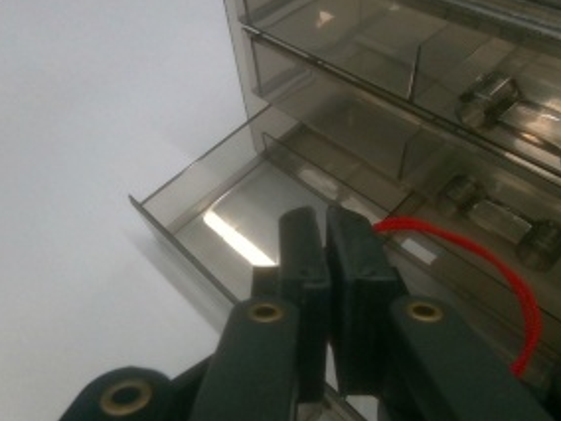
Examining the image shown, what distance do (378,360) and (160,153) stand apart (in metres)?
0.185

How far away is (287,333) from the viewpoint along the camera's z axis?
6.5 centimetres

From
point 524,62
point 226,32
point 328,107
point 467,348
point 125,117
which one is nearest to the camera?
point 467,348

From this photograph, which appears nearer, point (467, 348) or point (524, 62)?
point (467, 348)

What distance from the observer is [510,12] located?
3.50 inches

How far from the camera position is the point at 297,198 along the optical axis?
20.1cm

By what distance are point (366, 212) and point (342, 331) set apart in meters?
0.116

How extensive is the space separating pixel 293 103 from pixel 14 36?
0.277 metres

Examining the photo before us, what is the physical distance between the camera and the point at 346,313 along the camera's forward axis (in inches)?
2.93

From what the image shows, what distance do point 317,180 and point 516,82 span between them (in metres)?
0.111

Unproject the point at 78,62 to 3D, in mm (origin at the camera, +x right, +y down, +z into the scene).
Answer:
(-140, -102, 295)

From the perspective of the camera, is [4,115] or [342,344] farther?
[4,115]

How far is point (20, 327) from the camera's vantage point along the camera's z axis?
17.7cm

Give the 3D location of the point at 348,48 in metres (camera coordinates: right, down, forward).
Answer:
(0.021, -0.050, 0.132)

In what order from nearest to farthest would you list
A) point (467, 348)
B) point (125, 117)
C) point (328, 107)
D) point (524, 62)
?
point (467, 348), point (524, 62), point (328, 107), point (125, 117)

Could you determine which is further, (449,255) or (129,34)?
(129,34)

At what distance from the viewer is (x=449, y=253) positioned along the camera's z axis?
0.544ft

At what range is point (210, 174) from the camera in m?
0.189

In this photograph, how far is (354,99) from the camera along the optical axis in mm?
143

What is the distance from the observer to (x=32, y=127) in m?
0.257

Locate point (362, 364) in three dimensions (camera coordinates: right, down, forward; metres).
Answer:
(0.015, 0.027, 0.076)

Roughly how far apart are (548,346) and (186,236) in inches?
5.66

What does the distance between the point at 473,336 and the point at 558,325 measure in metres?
0.095
